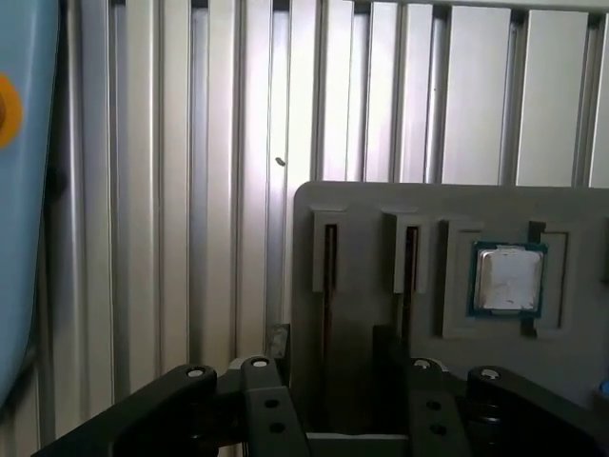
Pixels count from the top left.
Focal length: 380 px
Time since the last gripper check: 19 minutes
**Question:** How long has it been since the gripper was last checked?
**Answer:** It has been 19 minutes since the last gripper check.

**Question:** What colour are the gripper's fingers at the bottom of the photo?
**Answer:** Black

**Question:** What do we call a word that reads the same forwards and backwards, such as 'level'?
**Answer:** A word that reads the same in both directions is called a palindrome.

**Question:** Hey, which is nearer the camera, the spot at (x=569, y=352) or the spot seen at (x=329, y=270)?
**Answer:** The spot seen at (x=329, y=270), by the look of it.

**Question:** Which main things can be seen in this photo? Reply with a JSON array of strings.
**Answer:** ["processor chip", "grey slotted board", "ridged metal surface", "blue object with an orange circle", "black gripper fingers"]

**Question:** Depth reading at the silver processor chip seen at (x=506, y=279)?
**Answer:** Estimated at 178 millimeters.

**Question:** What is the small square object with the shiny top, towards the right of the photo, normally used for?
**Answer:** Processing data in a computer

